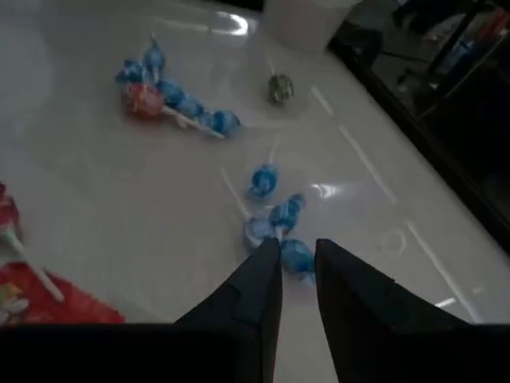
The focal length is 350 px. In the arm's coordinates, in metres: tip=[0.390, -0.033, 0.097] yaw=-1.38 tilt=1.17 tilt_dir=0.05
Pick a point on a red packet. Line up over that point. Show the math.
Red packet: pixel (15, 299)
Going straight down, the gripper lands at: (222, 364)
Error right in the image ≈ -0.104 m
Error up in the image ≈ 0.014 m
Image right, in the arm's axes = (cos(yaw), sin(yaw)) = (cos(-1.38), sin(-1.38)) = (0.190, -0.982)
Image up, in the arm's axes = (-sin(yaw), cos(yaw)) = (0.982, 0.190)
Move = error right × image right + error up × image up = -0.104 × (0.190, -0.982) + 0.014 × (0.982, 0.190) = (-0.006, 0.105) m
Goal = tip + move = (0.390, -0.033) + (-0.006, 0.105) = (0.384, 0.072) m
Length of the move = √((-0.006)² + 0.105²) = 0.105 m
Lined up to begin with (within 0.02 m)? 0.105 ≥ 0.02, so no
